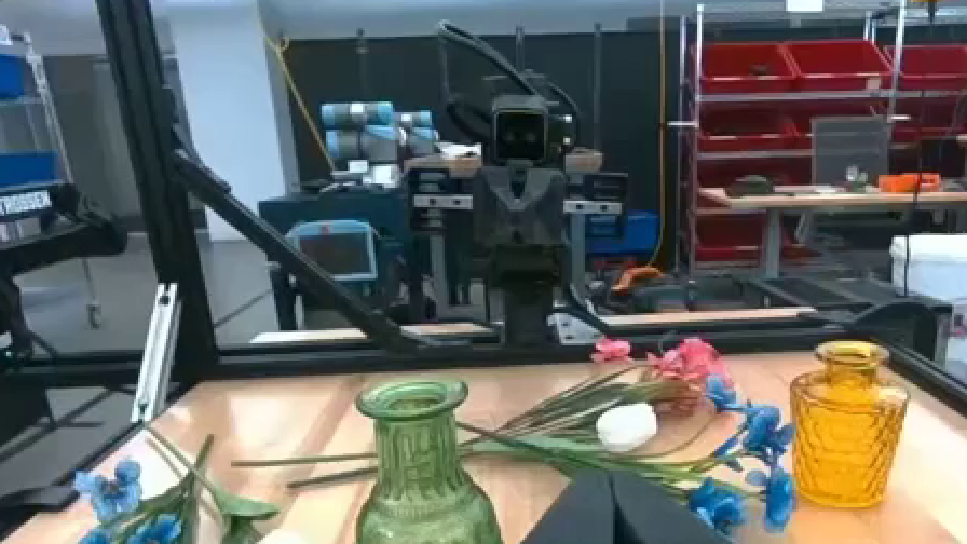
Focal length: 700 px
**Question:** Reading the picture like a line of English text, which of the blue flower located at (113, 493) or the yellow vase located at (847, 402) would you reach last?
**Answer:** the yellow vase

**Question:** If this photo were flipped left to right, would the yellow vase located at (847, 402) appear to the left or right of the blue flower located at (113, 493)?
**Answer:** left

